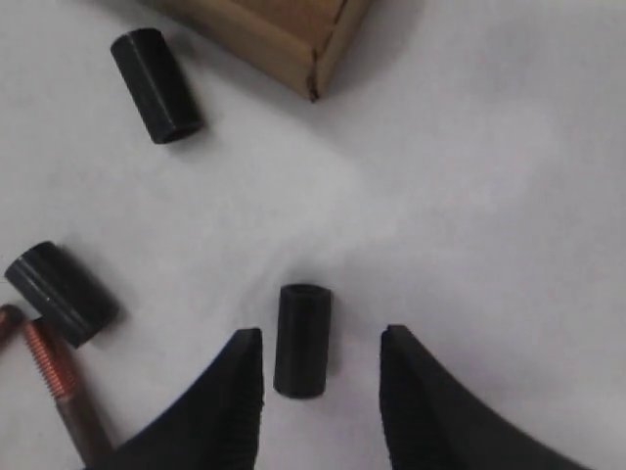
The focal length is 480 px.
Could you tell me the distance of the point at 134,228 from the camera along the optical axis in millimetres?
174

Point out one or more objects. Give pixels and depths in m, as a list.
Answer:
- loose sleeve (301, 334): 0.162 m

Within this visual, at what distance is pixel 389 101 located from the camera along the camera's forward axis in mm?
172

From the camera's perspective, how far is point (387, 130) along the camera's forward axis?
172 mm

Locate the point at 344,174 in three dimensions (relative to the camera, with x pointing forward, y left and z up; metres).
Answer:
(0.173, -0.010, 0.014)

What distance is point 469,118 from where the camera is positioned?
0.564ft

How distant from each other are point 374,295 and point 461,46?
9.3cm

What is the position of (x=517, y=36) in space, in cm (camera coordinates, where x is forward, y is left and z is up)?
(17.0, -7.0, 6.2)

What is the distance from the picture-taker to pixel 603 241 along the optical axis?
0.174 m

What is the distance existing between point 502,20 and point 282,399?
0.156 metres

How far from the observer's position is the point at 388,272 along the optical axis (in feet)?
0.574

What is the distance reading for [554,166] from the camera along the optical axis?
173 millimetres

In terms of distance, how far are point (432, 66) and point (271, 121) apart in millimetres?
60

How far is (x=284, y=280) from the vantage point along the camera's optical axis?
6.89 inches

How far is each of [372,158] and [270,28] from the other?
62 mm
